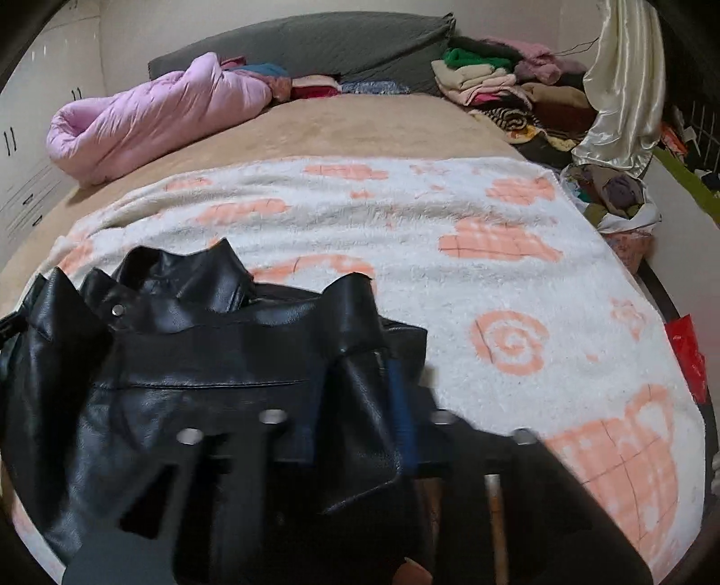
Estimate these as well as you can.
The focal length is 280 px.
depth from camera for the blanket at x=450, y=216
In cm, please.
Close to 29.3 centimeters.
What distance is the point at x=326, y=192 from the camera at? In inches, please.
Approximately 13.2 inches.
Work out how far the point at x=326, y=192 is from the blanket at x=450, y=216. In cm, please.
About 15.8 centimeters apart.
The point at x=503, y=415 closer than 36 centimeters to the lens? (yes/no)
yes
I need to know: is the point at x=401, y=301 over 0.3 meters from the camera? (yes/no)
no
